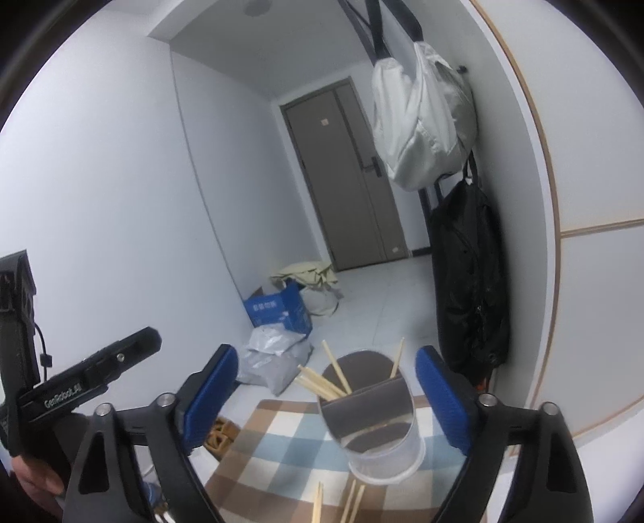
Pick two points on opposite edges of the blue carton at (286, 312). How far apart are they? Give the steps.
True size: about 36.0 cm
Edge pixels: (253, 325), (305, 306)
Apparent size = sqrt((305 - 253)^2 + (325 - 306)^2) = 55 px
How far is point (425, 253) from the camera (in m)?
2.45
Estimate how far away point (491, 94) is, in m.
0.23
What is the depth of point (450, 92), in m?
0.30
